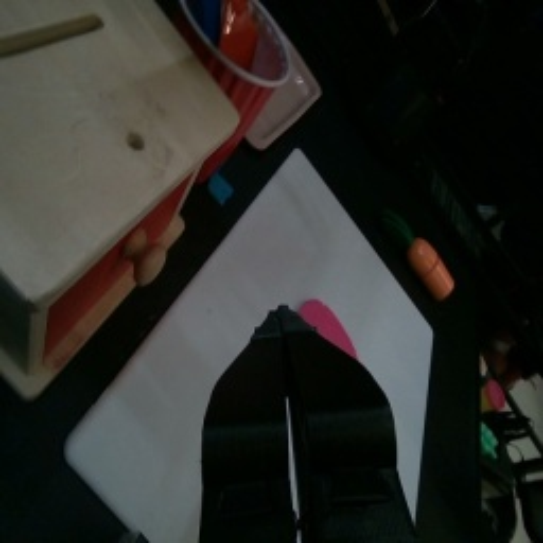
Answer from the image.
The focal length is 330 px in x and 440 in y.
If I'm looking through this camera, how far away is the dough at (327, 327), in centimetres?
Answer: Around 33.9 cm
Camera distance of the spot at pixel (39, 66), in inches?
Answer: Around 5.7 in
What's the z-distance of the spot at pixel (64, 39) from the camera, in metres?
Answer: Around 0.158 m
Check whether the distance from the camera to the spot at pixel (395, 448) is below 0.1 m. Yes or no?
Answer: Yes
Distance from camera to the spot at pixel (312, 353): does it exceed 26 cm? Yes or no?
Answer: No
